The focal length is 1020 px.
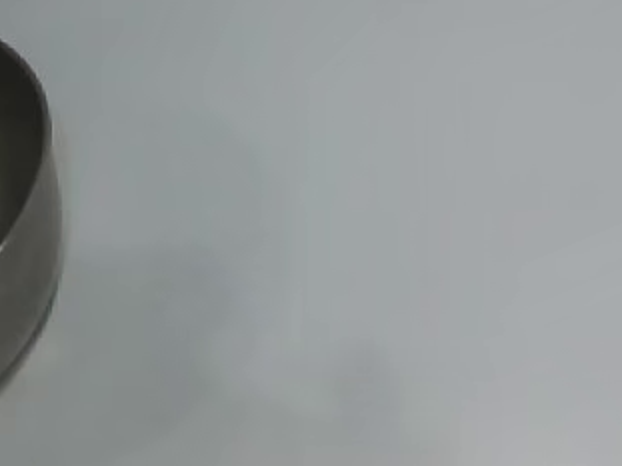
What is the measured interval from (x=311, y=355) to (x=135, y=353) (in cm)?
7.2

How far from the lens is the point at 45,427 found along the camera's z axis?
1.320 ft

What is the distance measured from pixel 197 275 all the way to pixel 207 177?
0.060 metres

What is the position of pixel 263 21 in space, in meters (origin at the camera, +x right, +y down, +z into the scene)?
(-0.025, -0.114, 0.564)

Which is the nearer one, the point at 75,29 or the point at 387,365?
the point at 387,365

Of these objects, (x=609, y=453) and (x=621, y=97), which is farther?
(x=621, y=97)

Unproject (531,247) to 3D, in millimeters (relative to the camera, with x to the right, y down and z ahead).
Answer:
(94, 6, 432)

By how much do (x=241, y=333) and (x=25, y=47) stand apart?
0.240 m

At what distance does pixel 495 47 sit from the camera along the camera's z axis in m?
0.524

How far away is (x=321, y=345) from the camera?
41.2cm

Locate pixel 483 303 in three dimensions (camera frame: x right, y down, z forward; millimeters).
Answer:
(70, 29, 415)

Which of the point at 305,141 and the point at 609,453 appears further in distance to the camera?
the point at 305,141

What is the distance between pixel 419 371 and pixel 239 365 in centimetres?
7.2

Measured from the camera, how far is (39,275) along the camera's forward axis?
1.303ft

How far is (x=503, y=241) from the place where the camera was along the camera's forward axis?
0.436m

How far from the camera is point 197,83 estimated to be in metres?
0.535

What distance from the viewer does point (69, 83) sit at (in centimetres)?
54.7

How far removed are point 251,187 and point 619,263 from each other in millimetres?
170

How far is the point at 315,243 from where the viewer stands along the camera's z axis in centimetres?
45.0

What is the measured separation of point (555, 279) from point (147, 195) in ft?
0.627

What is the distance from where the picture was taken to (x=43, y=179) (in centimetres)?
38.2
